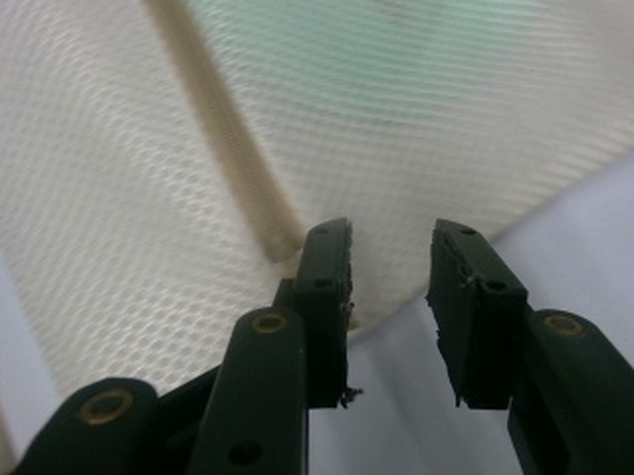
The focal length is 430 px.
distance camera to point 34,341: 15 centimeters
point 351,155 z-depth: 16 centimeters
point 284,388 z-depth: 6 centimeters
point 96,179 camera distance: 16 centimeters
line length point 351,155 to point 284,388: 11 centimeters
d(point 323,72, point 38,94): 10 centimeters
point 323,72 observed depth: 16 centimeters
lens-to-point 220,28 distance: 17 centimeters
